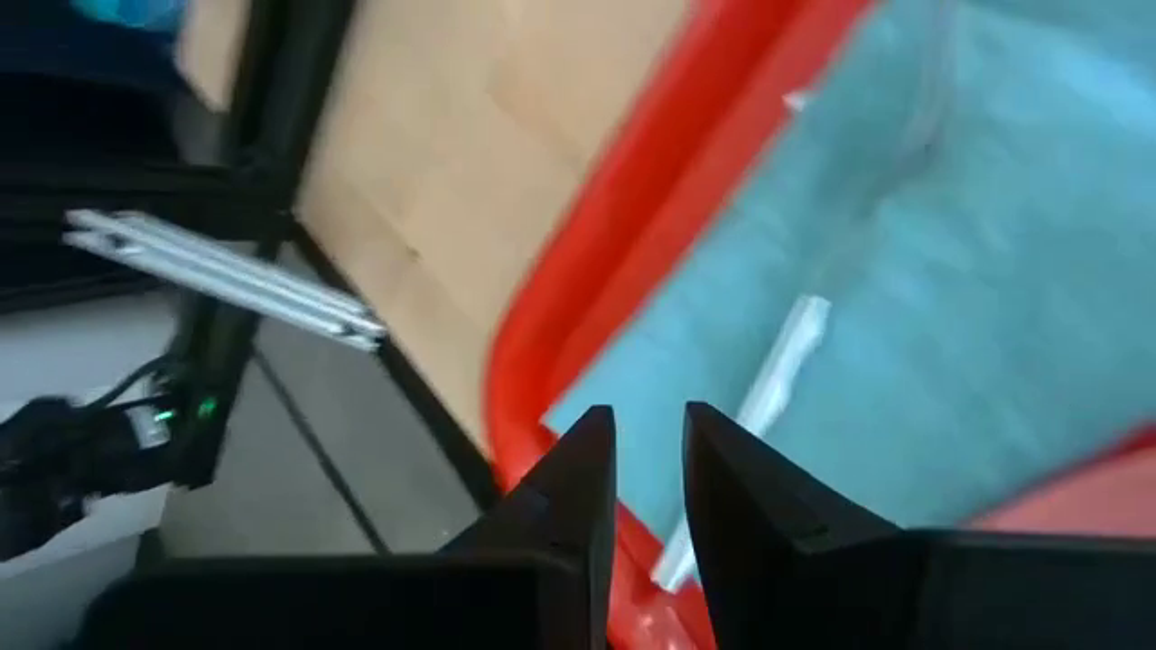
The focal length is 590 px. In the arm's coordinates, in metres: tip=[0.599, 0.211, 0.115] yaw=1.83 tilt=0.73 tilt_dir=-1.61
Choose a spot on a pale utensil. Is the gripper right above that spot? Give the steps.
Pale utensil: pixel (790, 363)
Where the gripper would land: (818, 352)
Offset right in the picture ≈ -0.007 m
Offset up in the picture ≈ -0.003 m
Picture right, in the arm's axes = (cos(yaw), sin(yaw)) = (cos(1.83), sin(1.83)) = (-0.256, 0.967)
Picture up, in the arm's axes = (-sin(yaw), cos(yaw)) = (-0.967, -0.256)
Move = offset right · picture right + offset up · picture up = -0.007 · (-0.256, 0.967) + (-0.003) · (-0.967, -0.256) = (0.005, -0.006) m
Target = tip + move = (0.599, 0.211) + (0.005, -0.006) = (0.604, 0.205) m
Distance to move = √(0.005² + (-0.006)²) = 0.008 m
Lined up (within 0.02 m)? 0.008 < 0.02, so yes
